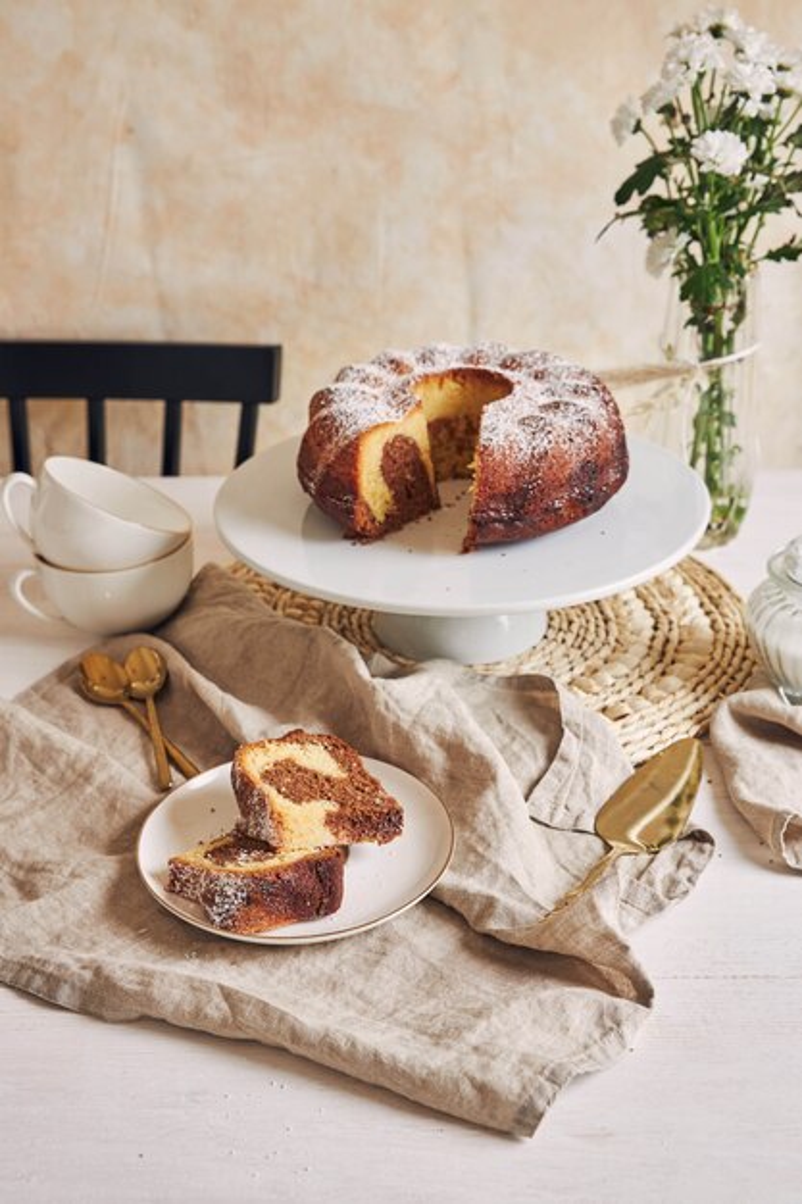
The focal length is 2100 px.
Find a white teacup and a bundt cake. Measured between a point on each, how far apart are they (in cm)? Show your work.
White teacup: at (108, 593), depth ≈ 140.6 cm
Bundt cake: at (464, 433), depth ≈ 154.2 cm
Offset in the image plane ≈ 27.0 cm
Depth offset = 154.2 − 140.6 = 13.6 cm
Total distance = √(offset in the image plane² + depth offset²) = √(27.0² + 13.6²) = 30.2 cm
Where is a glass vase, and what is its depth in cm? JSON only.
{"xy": [714, 401], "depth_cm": 154.4}
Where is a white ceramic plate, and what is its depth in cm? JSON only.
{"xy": [435, 545], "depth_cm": 141.5}
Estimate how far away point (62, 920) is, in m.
1.16
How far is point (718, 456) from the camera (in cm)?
156.7
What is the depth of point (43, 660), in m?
1.43
